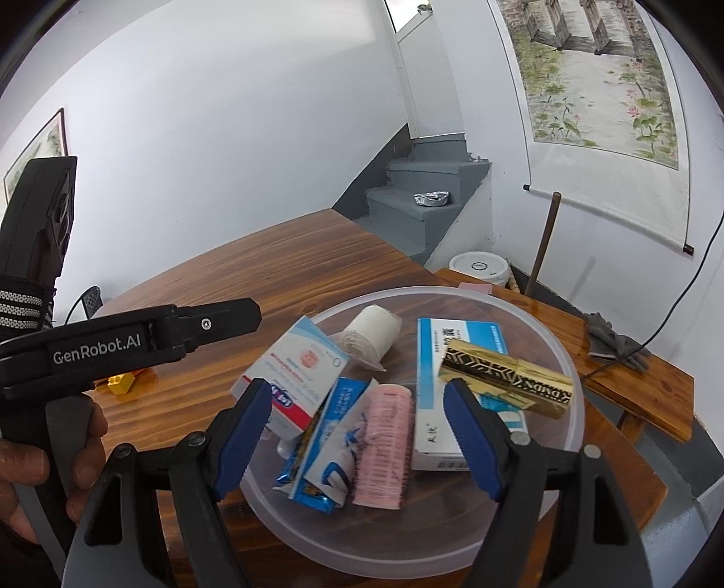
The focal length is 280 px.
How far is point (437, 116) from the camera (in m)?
1.446
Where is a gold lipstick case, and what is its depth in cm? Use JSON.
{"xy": [509, 380], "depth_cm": 12.9}
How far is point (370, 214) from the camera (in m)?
2.027
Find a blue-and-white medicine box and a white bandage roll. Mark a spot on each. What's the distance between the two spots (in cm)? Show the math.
Blue-and-white medicine box: at (435, 398), depth ≈ 14.6 cm
White bandage roll: at (373, 333), depth ≈ 21.1 cm
Difference in the image plane ≈ 4.4 cm
Depth difference = 21.1 − 14.6 = 6.5 cm
Total distance = √(difference in the image plane² + depth difference²) = √(4.4² + 6.5²) = 7.8 cm
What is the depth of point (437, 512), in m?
0.117
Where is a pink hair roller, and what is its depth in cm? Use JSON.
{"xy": [387, 450], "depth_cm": 12.8}
